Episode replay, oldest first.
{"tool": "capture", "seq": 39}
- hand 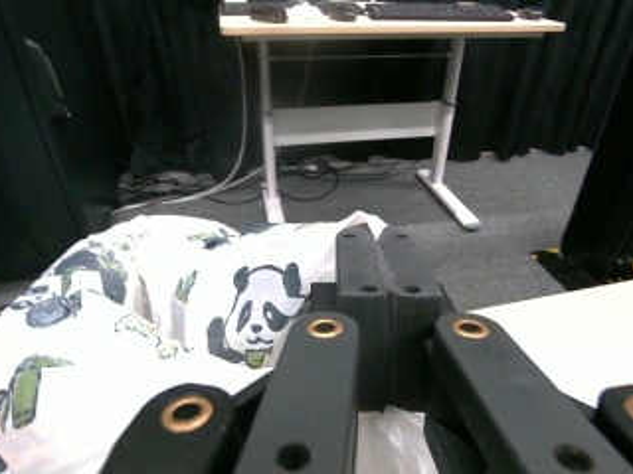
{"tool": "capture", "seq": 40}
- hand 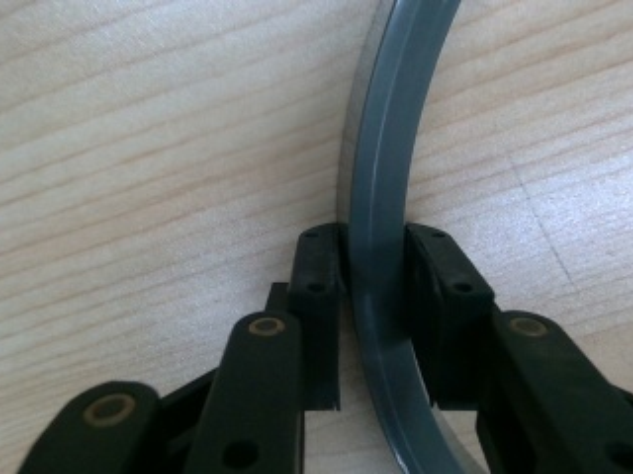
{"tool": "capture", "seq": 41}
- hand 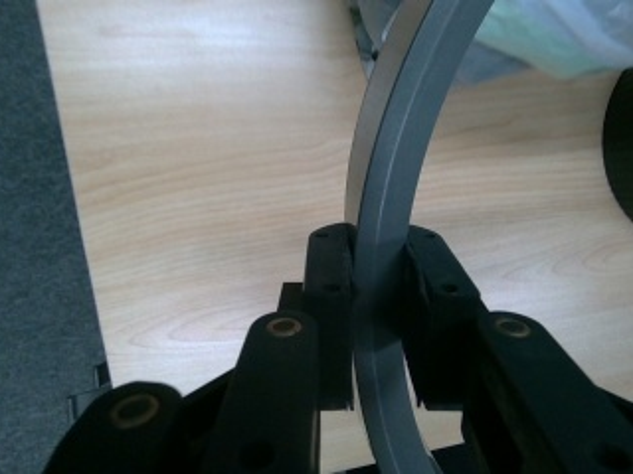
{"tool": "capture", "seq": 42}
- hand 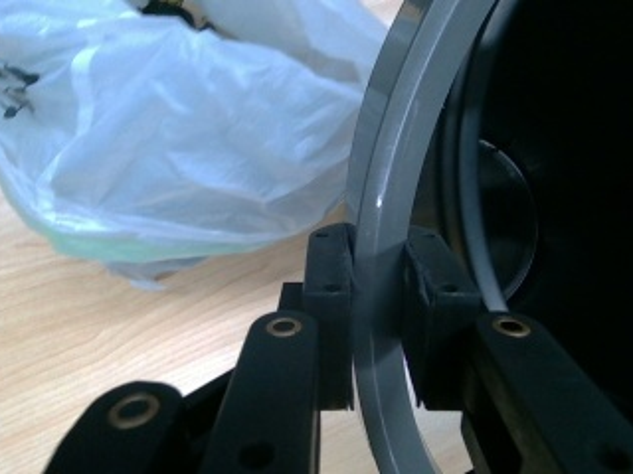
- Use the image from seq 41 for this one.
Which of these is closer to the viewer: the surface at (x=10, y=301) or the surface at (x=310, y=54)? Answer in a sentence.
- The closer one is the surface at (x=310, y=54).
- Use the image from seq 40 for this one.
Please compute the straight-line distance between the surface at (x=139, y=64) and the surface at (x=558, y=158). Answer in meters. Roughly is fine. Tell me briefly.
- ~0.1 m
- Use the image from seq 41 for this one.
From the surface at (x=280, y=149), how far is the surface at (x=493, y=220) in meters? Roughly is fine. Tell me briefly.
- Straight line: 0.2 m.
